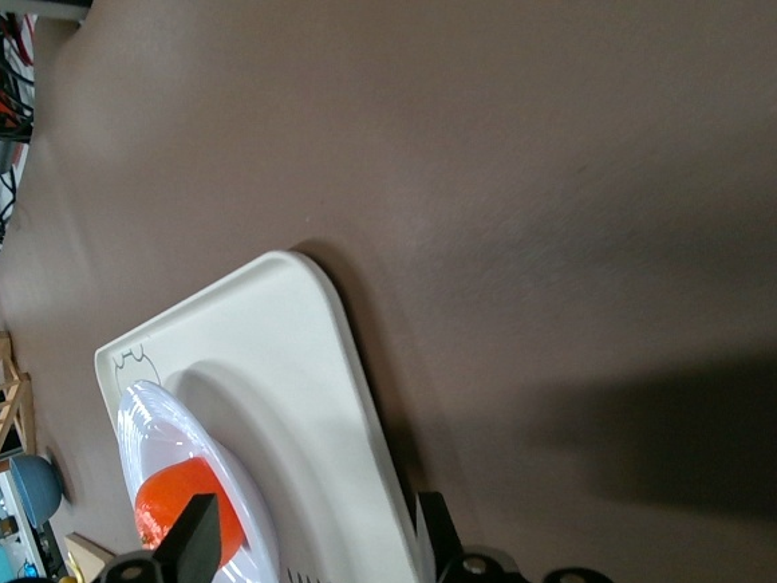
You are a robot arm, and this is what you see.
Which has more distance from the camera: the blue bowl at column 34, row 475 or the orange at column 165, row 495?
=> The blue bowl
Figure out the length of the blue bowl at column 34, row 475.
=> ~0.114 m
